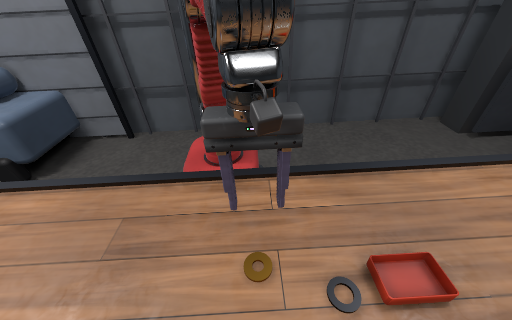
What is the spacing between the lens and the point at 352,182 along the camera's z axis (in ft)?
2.369

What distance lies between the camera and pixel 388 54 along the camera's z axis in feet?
7.936

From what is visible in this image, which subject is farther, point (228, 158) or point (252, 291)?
point (252, 291)

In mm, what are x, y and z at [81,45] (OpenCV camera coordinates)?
(-1737, -1140, 2137)

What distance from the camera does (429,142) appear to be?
7.994 ft

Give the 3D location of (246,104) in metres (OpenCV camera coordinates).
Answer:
(-0.011, -0.063, 0.242)

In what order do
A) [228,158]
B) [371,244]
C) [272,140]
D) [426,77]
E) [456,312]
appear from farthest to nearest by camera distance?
[426,77], [371,244], [456,312], [228,158], [272,140]

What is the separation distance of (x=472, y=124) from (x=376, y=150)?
1.242m

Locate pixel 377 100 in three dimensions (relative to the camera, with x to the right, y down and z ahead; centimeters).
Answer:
(155.4, -76.1, 274.6)

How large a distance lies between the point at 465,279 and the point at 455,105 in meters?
2.997

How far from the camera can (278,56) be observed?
0.743ft

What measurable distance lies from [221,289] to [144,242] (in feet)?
0.823

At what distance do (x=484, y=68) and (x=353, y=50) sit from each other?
1.330 meters

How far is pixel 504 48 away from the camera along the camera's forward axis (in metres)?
2.049

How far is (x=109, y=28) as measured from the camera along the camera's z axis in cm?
210.3

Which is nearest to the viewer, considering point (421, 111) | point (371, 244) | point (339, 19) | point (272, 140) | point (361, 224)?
point (272, 140)

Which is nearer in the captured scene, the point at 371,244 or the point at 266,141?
the point at 266,141

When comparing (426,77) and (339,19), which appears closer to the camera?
(339,19)

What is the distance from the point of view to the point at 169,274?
0.502m

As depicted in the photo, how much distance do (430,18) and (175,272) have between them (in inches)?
124.17

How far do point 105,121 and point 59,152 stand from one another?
63.3 cm

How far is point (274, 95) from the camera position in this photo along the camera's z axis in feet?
0.801

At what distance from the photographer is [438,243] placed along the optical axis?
1.765ft
